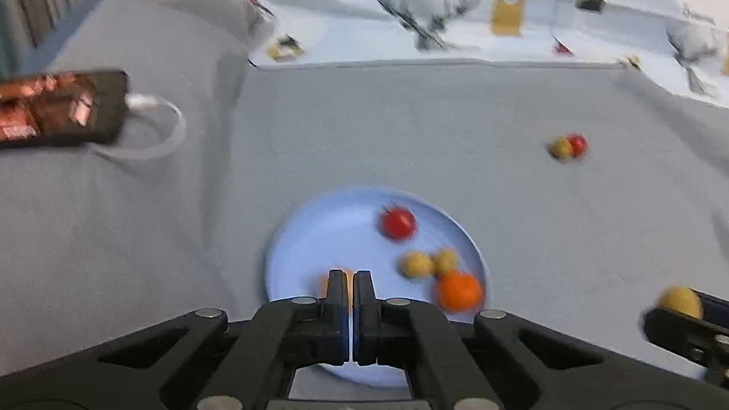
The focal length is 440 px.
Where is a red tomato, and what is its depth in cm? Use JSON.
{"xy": [399, 223], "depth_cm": 41.4}
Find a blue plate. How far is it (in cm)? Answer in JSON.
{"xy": [305, 246], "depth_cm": 39.9}
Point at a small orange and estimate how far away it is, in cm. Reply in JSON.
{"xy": [459, 291], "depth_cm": 36.2}
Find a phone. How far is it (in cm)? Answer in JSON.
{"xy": [38, 113], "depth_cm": 26.2}
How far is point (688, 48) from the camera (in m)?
0.711
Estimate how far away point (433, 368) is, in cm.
7.3
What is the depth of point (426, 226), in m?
0.427
